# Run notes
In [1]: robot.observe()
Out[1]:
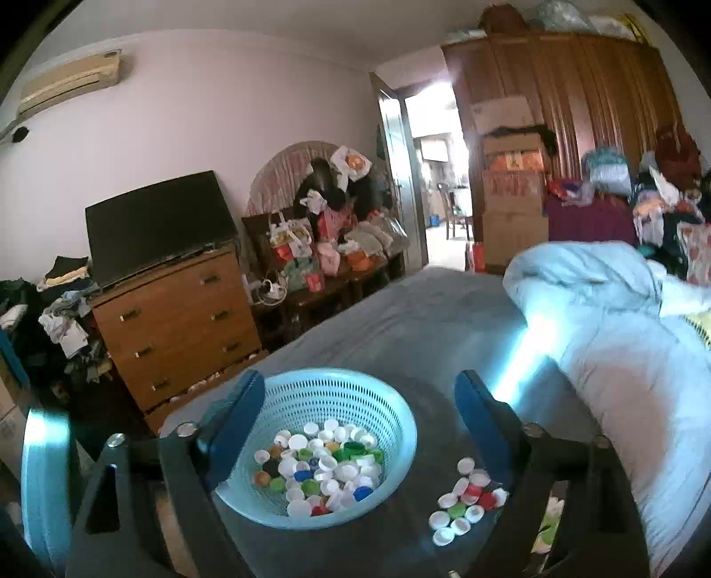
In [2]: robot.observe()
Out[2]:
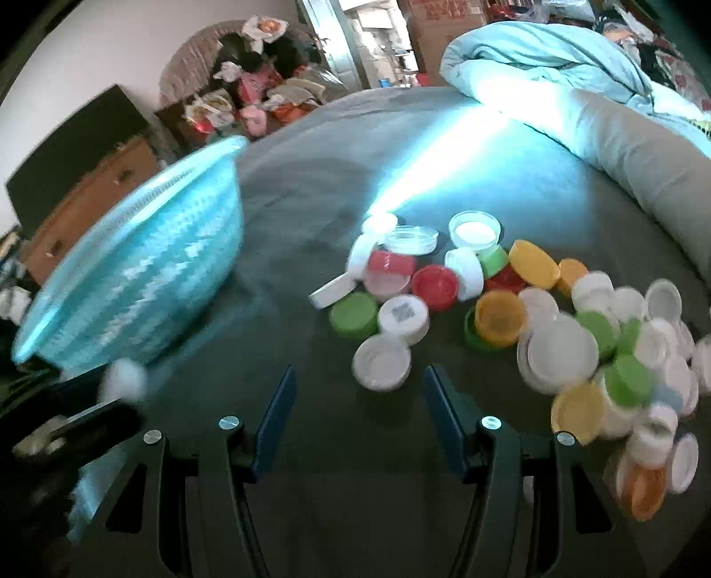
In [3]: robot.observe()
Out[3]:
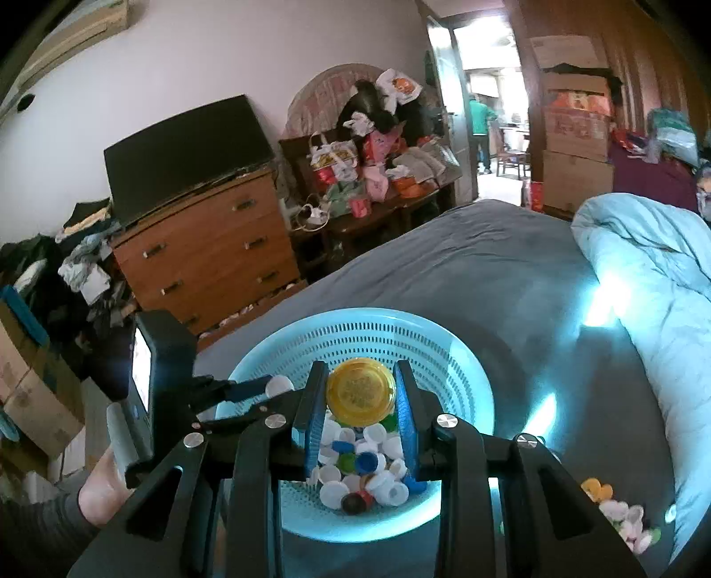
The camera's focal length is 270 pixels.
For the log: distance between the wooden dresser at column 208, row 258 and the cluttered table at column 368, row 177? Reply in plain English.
Close to 1.04 m.
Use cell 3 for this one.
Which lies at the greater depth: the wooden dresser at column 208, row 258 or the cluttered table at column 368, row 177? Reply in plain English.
Probably the cluttered table.
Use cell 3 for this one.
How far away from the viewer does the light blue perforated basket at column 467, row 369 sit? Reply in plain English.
0.32 m.
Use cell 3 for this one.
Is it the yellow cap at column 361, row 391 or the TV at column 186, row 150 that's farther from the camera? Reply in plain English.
The TV sits farther back.
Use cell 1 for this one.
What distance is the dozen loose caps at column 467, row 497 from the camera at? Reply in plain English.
The dozen loose caps at column 467, row 497 sits about 0.31 m away.
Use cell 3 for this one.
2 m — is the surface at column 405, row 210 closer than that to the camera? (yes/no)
yes
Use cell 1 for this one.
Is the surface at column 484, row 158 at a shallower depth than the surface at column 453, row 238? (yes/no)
yes
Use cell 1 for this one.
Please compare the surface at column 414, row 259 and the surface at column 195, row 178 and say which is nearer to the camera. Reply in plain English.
The surface at column 195, row 178 is nearer the lens.
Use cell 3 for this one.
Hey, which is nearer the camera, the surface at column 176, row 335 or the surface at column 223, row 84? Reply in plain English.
Going with the surface at column 176, row 335.
